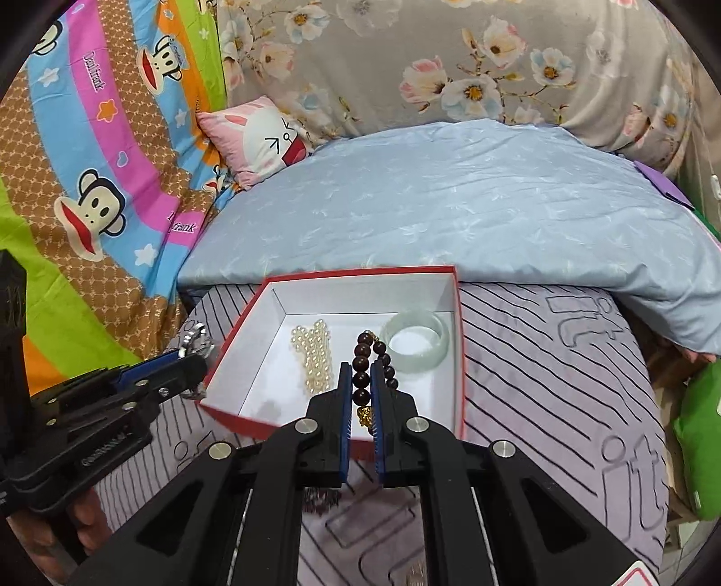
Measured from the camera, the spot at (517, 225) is 36.3 cm away.
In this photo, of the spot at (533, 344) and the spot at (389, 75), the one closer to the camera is the spot at (533, 344).
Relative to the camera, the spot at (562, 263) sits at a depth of 28.9 cm.
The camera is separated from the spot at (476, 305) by 31.1 cm.
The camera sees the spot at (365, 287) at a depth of 31.9 cm.
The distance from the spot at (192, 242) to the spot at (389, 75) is 84.4 cm.
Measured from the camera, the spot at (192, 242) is 56.5 cm away.
